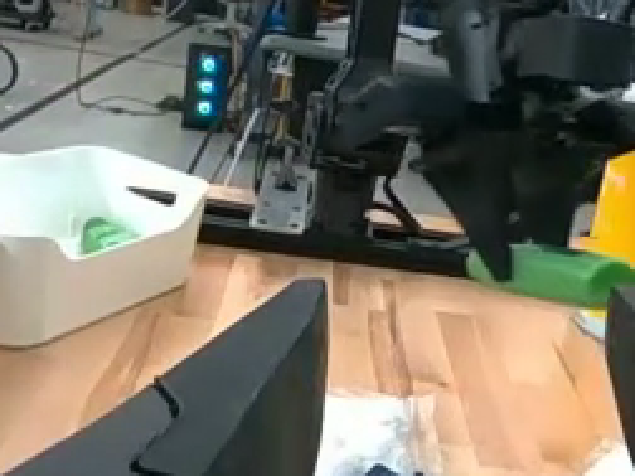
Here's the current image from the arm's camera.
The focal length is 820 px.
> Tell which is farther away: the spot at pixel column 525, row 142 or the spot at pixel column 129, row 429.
The spot at pixel column 525, row 142
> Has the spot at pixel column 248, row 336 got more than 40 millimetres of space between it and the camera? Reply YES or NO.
YES
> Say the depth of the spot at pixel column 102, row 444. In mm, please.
~67 millimetres
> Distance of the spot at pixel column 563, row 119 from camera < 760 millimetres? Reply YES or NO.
YES
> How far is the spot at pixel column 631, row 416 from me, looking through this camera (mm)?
~96 millimetres
